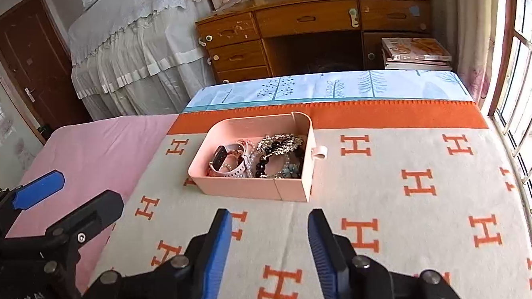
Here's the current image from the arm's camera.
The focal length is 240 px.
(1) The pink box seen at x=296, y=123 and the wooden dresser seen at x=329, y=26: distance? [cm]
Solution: around 82.7 cm
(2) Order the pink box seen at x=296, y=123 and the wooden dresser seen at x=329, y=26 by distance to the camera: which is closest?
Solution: the pink box
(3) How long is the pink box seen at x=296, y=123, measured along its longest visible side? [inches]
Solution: around 7.8 in
